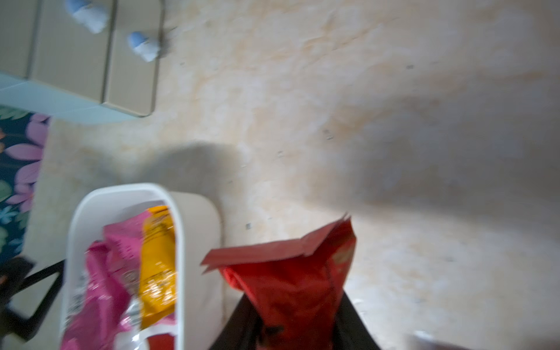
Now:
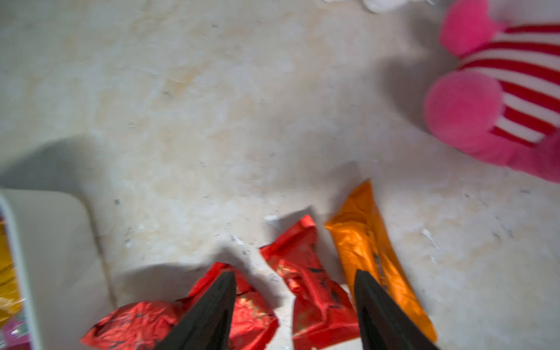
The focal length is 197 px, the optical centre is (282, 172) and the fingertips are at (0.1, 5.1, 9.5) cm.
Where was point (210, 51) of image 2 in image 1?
[395, 97]
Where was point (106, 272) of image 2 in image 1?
[224, 291]
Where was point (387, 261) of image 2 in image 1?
out of view
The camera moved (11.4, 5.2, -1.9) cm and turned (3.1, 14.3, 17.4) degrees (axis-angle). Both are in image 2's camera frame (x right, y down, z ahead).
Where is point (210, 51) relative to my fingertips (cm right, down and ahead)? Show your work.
Same point in image 1: (395, 97)
Lens distortion: small
With the camera's turn undone = (395, 97) rotated by (-3.1, -14.3, -17.4) degrees = (314, 95)
Disparity in x = 314 − 210 = 104 px
Pixels from centre = 314 − 282 = 32 px
Depth = (focal length × move right − pixels from centre × move ahead) ÷ disparity = (197 × 11.4 − 32 × (-1.9)) ÷ 104 = (2245.8 − (-60.8)) ÷ 104 = 2306.6 ÷ 104 = 22.2 cm
Right of the camera ≈ -8.2 cm
Down from the camera ≈ -12.9 cm
Offset = (right, down, depth) − fingertips = (-8.2, -12.9, 22.2) − (0.1, 5.1, 9.5) = (-8.3, -18.0, 12.7) cm
Between the fingers? no
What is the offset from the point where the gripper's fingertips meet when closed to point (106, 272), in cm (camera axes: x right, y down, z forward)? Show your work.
Same point in image 1: (224, 291)
Lens distortion: small
With the camera's turn undone = (224, 291) rotated by (-3.1, -14.3, -17.4) degrees = (210, 339)
Disparity in x = 210 − 106 = 104 px
Pixels from centre = 210 − 282 = -72 px
Depth = (focal length × move right − pixels from centre × move ahead) ÷ disparity = (197 × 11.4 − (-72) × (-1.9)) ÷ 104 = (2245.8 − 136.8) ÷ 104 = 2109 ÷ 104 = 20.3 cm
Right of the camera ≈ -18.3 cm
Down from the camera ≈ 9.6 cm
Offset = (right, down, depth) − fingertips = (-18.3, 9.6, 20.3) − (0.1, 5.1, 9.5) = (-18.4, 4.5, 10.8) cm
Between the fingers? no
